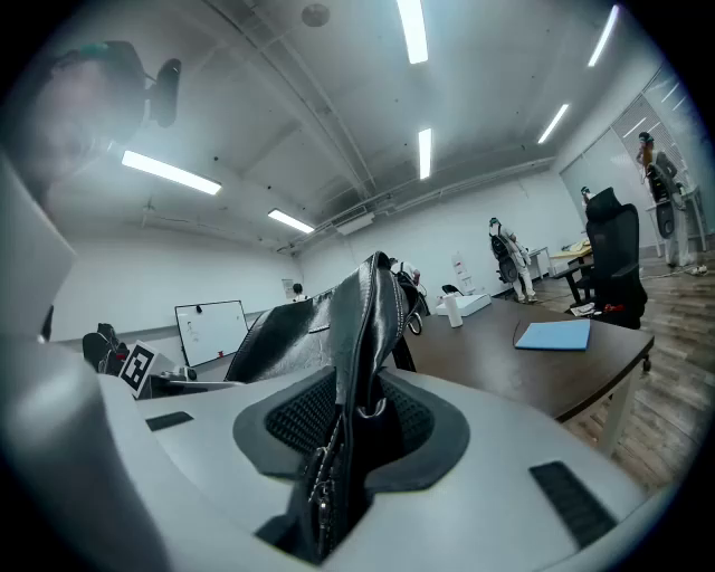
camera depth of the spot at pixel (485,280)	3.26 metres.
distance camera to the spot at pixel (228,250)	2.98 metres.
more distant of the spot at pixel (199,294) / the spot at pixel (263,222)	The spot at pixel (263,222).
